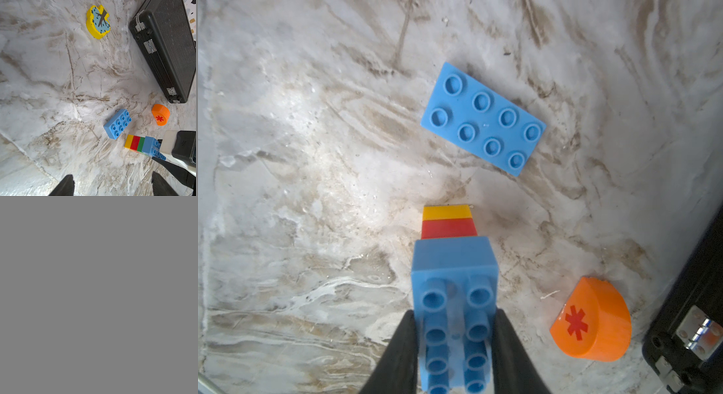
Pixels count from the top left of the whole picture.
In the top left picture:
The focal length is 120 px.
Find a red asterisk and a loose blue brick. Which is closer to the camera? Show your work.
Red asterisk: pixel (160, 118), depth ≈ 37.9 cm
Loose blue brick: pixel (117, 123), depth ≈ 25.2 cm
Compare the depths: 25.2 < 37.9
Closer to the camera: loose blue brick
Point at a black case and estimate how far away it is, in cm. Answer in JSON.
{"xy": [164, 48], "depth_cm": 30.5}
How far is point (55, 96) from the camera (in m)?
0.193
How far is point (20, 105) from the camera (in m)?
0.164
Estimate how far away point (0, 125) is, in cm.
15.1
